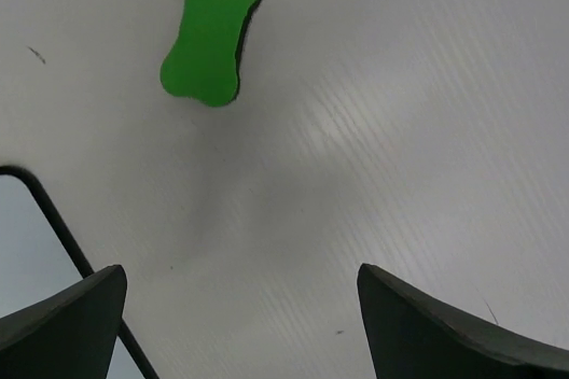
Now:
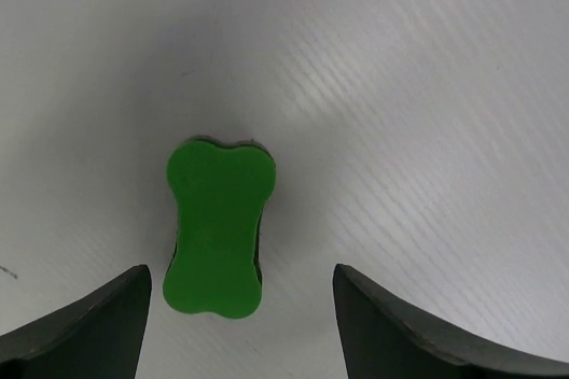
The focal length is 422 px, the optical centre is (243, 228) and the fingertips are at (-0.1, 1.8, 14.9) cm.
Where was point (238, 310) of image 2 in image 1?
[216, 100]
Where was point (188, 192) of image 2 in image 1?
out of view
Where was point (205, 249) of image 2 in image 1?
[199, 39]
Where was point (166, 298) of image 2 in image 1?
[161, 80]
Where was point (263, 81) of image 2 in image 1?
out of view
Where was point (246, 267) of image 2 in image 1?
[228, 60]
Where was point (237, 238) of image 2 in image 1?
[225, 32]
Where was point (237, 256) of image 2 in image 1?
[223, 49]
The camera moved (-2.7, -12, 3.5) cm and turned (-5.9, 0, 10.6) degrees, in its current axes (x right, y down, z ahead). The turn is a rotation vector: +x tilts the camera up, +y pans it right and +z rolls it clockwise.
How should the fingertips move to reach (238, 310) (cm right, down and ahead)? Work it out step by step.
Match in image 1: (216, 100)
Lens distortion: small
Without the rotation = (216, 100) rotated by (5.9, 0, -10.6) degrees = (187, 59)
Shift in y = 59 - 310 = -251 px
Pixels from centre = 59 - 228 = -169 px
Depth = (focal length · move down - pixels from centre · move ahead) / shift = (422 · (-12) - (-169) · 3.5) / (-251) = (-5064 - (-591.5)) / (-251) = -4472.5 / (-251) = 17.8 cm
Right of the camera = (x - centre x) · depth / focal length = (238 - 243) · 17.8 / 422 = -0.2 cm
Down from the camera = (y - centre y) · depth / focal length = (310 - 228) · 17.8 / 422 = 3.5 cm
Offset = (right, down, depth) - fingertips = (-0.2, 3.5, 17.8) - (-0.1, 1.8, 14.9) = (-0.1, 1.7, 2.9) cm
If I closed now, would that point be between the fingertips? no
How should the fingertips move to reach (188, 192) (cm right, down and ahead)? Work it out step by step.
Match in image 1: out of view, so can't triangulate
Estimated depth ≈ 16.0 cm
Right of the camera = (x - centre x) · depth / focal length = (188 - 243) · 16.0 / 422 = -2.1 cm
Down from the camera = (y - centre y) · depth / focal length = (192 - 228) · 16.0 / 422 = -1.4 cm
Offset = (right, down, depth) - fingertips = (-2.1, -1.4, 16.0) - (-0.1, 1.8, 14.9) = (-2.0, -3.2, 1.1) cm
If I closed now, would that point be between the fingertips? no
